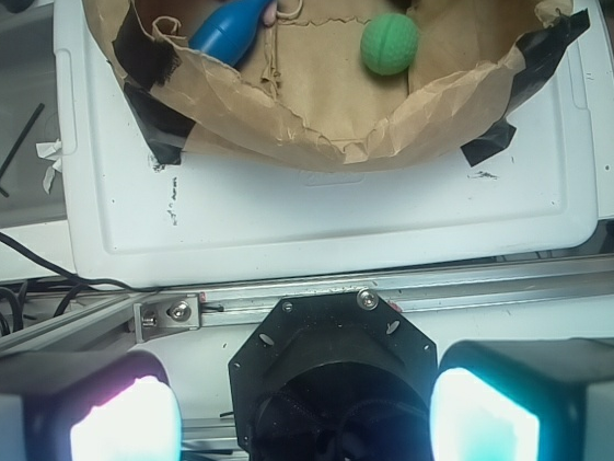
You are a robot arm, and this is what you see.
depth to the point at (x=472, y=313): 31 centimetres
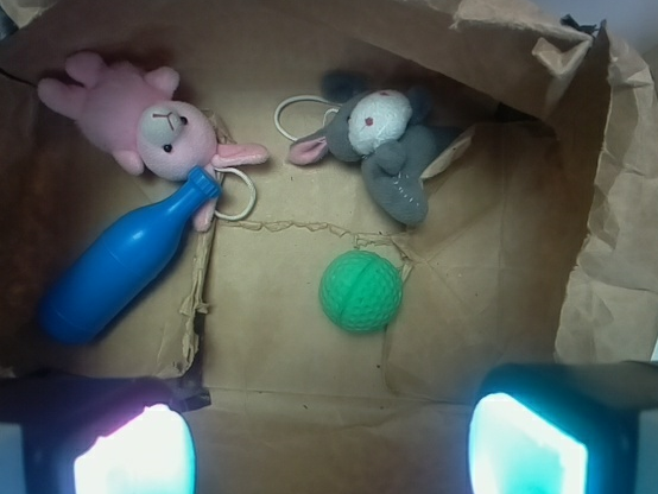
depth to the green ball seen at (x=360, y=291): 17 centimetres
